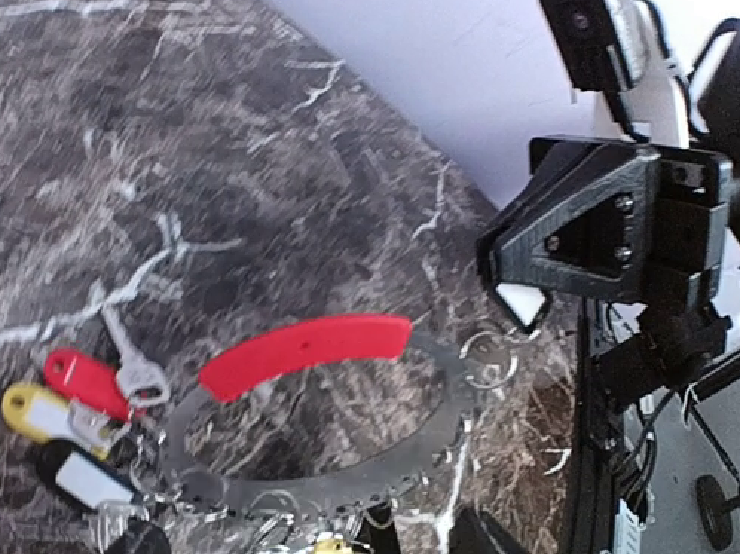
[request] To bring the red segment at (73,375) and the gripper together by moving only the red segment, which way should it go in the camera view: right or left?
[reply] right
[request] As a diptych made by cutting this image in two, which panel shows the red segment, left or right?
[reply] left
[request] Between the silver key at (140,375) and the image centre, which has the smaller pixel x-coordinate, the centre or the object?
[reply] the object
